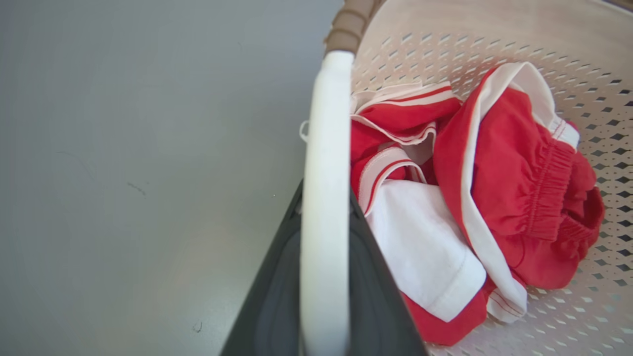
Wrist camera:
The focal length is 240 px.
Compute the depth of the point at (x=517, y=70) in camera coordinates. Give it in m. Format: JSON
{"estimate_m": 0.141}

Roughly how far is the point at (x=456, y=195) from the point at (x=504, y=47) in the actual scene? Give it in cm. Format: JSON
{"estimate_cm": 10.3}

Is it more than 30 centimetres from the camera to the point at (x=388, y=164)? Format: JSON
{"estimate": false}

